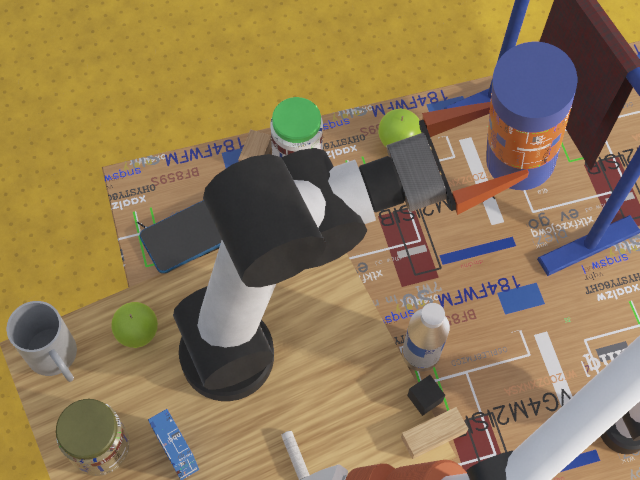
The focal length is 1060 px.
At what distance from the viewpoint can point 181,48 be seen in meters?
2.686

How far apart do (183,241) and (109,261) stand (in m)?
0.935

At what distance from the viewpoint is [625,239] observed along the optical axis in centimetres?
156.7

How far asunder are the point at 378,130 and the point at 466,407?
0.441 metres

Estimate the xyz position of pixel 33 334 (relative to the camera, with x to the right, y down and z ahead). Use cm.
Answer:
(-40.3, 13.3, 148.4)

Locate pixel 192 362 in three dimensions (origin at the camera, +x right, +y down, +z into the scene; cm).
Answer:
(-17.5, 16.8, 144.5)

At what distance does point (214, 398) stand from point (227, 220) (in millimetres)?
407

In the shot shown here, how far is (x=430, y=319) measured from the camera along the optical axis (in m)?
1.344

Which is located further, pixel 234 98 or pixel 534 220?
pixel 234 98

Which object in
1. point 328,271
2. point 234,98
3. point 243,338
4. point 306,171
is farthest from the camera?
point 234,98

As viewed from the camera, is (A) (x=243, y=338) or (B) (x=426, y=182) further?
(A) (x=243, y=338)

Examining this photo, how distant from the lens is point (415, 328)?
137.6 cm

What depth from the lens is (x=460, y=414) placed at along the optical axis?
1431mm

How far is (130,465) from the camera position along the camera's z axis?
1.420m

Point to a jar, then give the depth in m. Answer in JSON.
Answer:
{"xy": [92, 437], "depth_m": 1.334}

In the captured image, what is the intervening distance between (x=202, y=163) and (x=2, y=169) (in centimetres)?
108.9

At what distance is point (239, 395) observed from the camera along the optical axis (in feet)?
4.722

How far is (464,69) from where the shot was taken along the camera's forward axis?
267.1 centimetres
